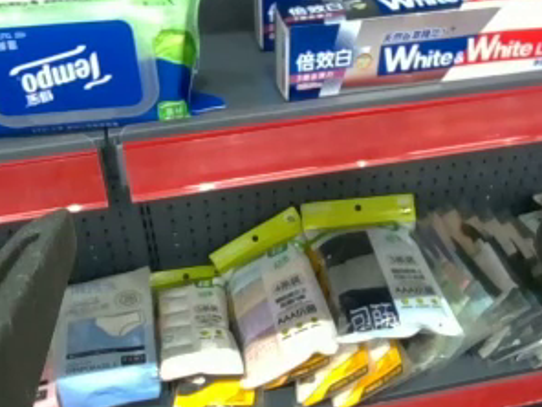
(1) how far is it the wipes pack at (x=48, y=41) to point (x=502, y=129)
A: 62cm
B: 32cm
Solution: B
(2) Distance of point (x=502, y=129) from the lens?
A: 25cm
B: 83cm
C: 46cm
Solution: C
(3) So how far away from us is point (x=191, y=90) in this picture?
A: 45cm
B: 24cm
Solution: A
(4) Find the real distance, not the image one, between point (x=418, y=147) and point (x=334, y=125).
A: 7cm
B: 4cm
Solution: A
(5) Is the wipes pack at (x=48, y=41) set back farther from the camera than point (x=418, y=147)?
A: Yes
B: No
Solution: B
